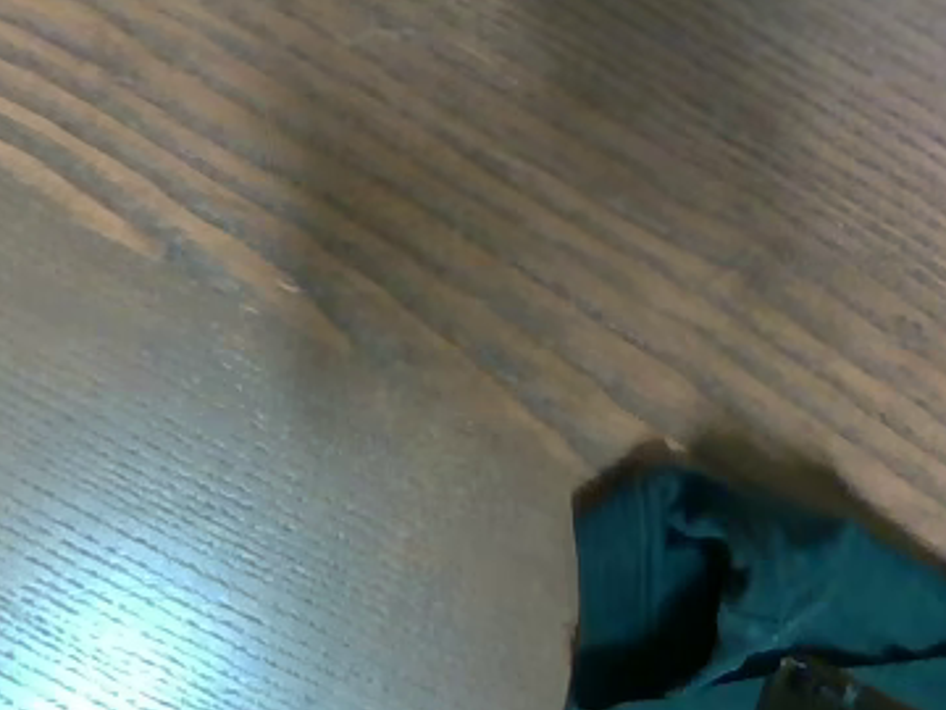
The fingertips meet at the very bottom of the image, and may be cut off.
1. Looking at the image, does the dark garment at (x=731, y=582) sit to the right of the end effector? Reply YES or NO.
YES
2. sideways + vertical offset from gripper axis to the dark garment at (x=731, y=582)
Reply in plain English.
To line the gripper up with the dark garment at (x=731, y=582) in its own frame, it should move 9.7 centimeters to the right and 6.6 centimeters down.
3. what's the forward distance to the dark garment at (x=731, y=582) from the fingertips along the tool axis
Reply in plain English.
To be level with the dark garment at (x=731, y=582), the gripper must still advance 10.6 centimeters.
